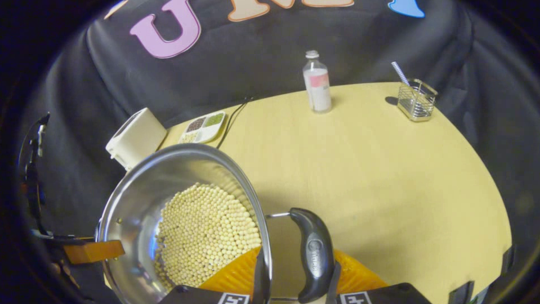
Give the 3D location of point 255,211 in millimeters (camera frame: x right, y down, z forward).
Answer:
(-11, 48, 125)

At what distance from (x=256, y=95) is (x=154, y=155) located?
511 millimetres

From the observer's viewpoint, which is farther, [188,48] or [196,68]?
[196,68]

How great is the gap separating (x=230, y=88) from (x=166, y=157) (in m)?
0.496

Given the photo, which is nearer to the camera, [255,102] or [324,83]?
[324,83]

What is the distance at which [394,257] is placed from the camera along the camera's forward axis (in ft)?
0.586

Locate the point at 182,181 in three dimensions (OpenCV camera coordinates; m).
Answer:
(-0.127, 0.044, 0.234)

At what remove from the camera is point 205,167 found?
0.661 ft

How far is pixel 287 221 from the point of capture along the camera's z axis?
0.279m

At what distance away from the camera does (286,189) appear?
1.097 ft

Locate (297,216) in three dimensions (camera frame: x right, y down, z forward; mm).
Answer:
(19, 52, 119)

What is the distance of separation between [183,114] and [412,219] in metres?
0.841

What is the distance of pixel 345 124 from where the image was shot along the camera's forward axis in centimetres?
42.5

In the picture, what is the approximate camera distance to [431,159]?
27.5cm

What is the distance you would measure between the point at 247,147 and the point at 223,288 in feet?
1.315

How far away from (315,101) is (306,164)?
21.7cm

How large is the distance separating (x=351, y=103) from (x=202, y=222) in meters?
0.509

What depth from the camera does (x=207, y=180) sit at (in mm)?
222

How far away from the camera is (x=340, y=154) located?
1.176 feet

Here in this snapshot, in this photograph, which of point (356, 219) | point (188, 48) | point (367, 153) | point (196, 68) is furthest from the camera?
point (196, 68)

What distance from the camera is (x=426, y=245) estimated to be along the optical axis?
0.545 ft

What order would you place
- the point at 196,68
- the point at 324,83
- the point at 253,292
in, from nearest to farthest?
1. the point at 253,292
2. the point at 324,83
3. the point at 196,68

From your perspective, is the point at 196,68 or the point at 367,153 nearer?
the point at 367,153
